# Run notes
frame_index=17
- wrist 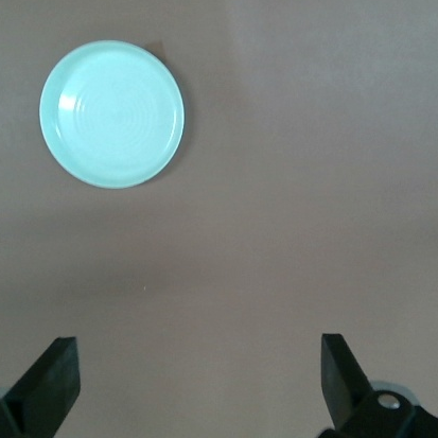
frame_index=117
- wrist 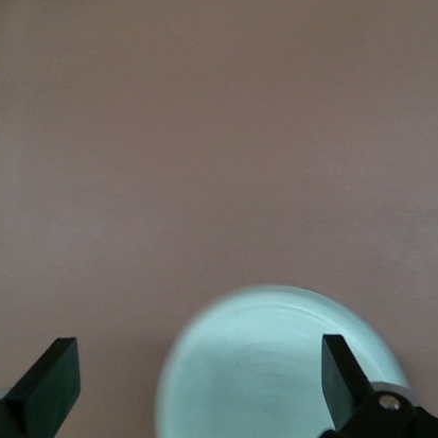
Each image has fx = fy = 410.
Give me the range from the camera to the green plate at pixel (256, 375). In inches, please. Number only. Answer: 12.0
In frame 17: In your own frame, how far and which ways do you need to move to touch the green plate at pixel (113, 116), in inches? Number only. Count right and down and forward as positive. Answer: (-5.5, -4.9, 15.3)
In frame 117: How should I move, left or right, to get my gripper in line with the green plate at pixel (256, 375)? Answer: right
